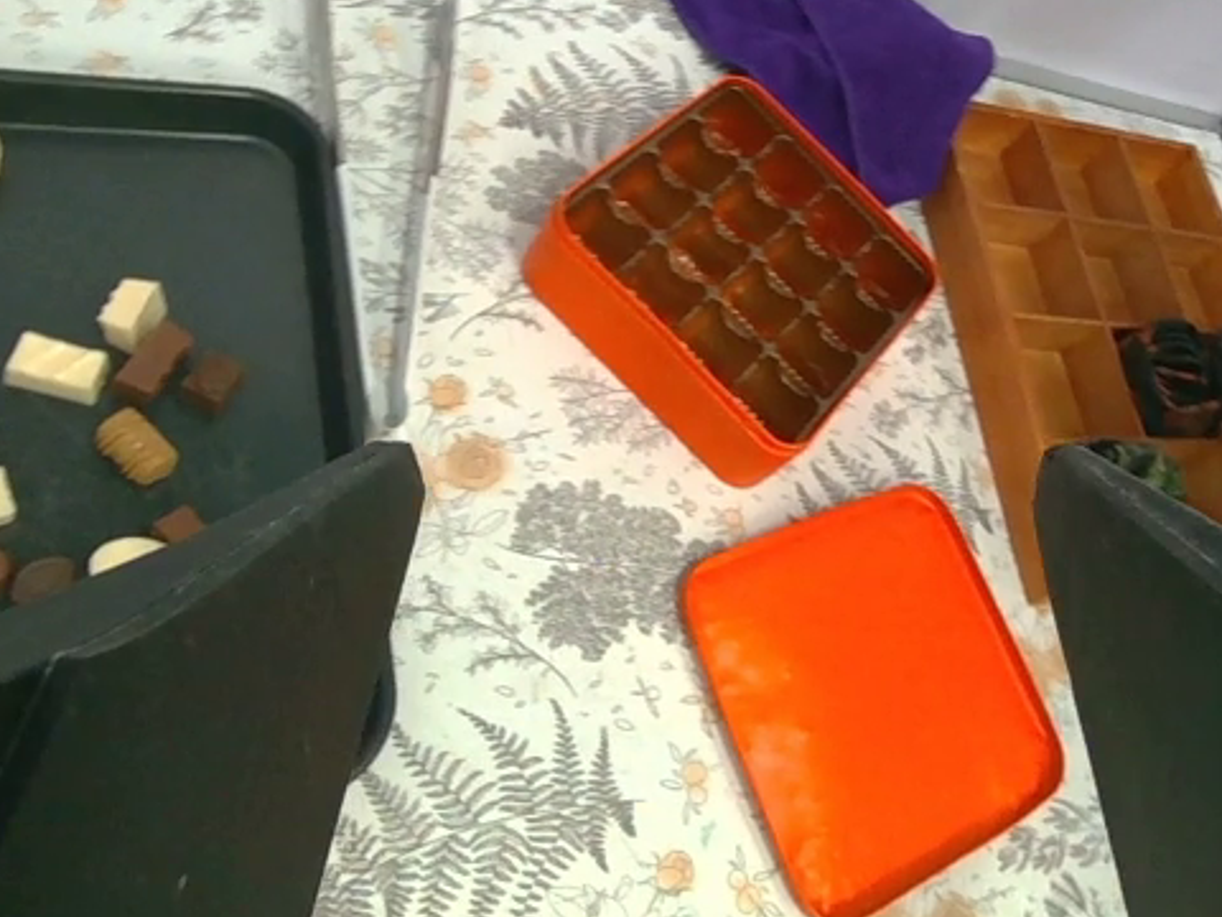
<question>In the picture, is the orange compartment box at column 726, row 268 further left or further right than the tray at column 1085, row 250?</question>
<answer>left</answer>
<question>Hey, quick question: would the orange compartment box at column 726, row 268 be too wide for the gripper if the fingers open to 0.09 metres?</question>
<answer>yes</answer>
